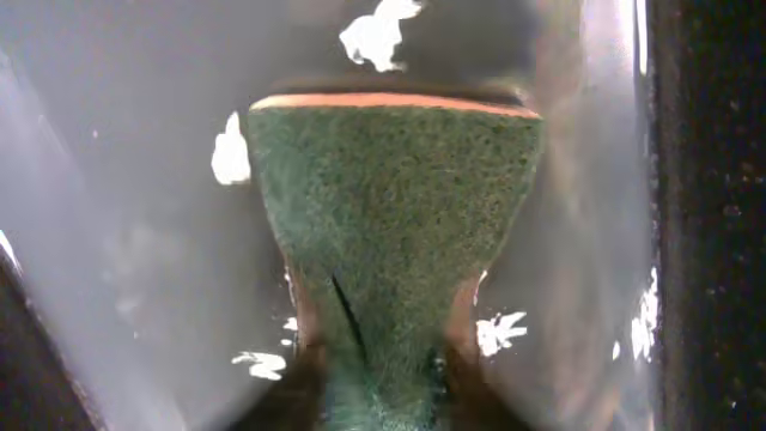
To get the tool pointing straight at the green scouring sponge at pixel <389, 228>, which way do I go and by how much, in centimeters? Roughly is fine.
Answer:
It needs 0cm right and 4cm up.
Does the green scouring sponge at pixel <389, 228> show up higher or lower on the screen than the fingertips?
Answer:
The green scouring sponge at pixel <389, 228> is higher in the photo.
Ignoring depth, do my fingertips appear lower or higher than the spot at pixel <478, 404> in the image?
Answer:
In the image, the fingertips appear higher than the spot at pixel <478, 404>.
